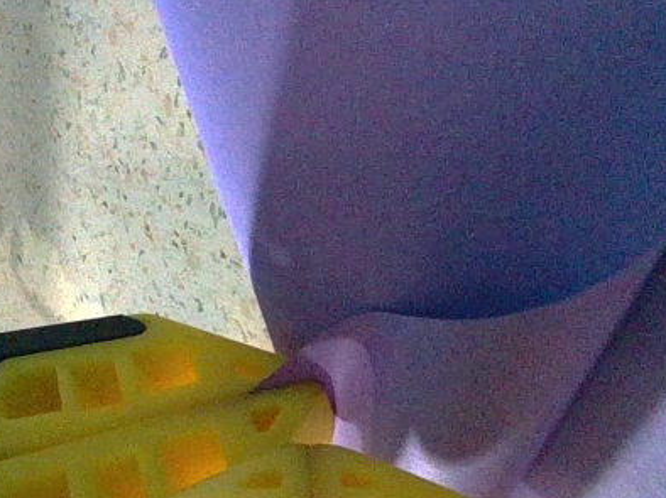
which farther the spot at (127, 44) or the spot at (624, 31) - the spot at (127, 44)
which farther the spot at (651, 32) or the spot at (122, 378) - the spot at (122, 378)
which farther the spot at (46, 264) or the spot at (98, 169) - the spot at (46, 264)
depth of the spot at (357, 147) - 106 millimetres
